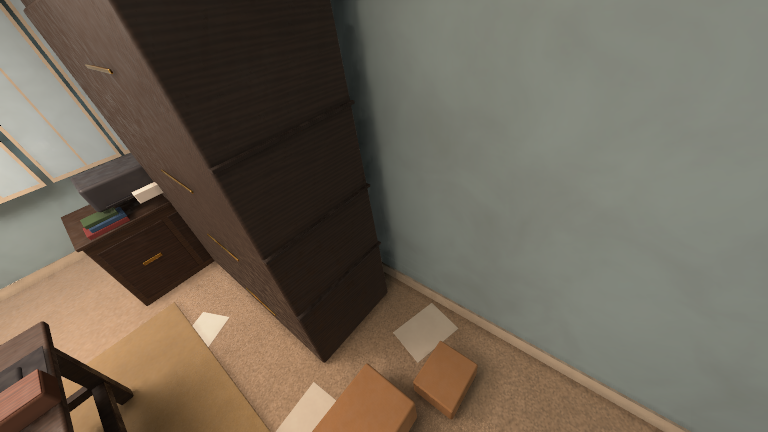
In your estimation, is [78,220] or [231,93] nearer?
[231,93]

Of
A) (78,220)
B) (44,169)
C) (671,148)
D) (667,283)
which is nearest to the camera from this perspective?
(671,148)

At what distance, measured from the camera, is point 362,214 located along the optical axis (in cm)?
164.0

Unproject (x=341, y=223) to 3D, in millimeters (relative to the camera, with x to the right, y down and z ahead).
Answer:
(-226, 40, 1525)

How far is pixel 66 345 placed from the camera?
222.6 cm

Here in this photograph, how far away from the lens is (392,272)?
90.45 inches

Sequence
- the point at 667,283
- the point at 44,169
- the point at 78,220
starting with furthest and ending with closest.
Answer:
the point at 44,169
the point at 78,220
the point at 667,283

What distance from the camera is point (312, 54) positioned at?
1076 mm

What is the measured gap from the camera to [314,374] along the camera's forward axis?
182.5 centimetres

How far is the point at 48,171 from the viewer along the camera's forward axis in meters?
2.570

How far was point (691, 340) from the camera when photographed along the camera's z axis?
1080 millimetres

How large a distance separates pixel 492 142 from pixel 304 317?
1268mm

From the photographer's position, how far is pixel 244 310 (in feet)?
7.437

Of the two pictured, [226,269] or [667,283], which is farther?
[226,269]

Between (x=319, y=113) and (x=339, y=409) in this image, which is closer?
(x=319, y=113)

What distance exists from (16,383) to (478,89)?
209.7 centimetres

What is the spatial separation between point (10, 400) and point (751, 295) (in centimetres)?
256.0

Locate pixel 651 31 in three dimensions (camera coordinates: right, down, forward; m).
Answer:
(0.659, -0.455, 0.708)

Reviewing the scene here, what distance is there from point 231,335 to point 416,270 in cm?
144.0

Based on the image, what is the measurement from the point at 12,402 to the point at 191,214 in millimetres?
1076

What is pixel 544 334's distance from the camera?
5.200ft

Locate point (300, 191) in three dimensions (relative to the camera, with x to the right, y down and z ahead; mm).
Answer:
(-362, -106, 1246)

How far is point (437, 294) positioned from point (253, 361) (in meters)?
1.335
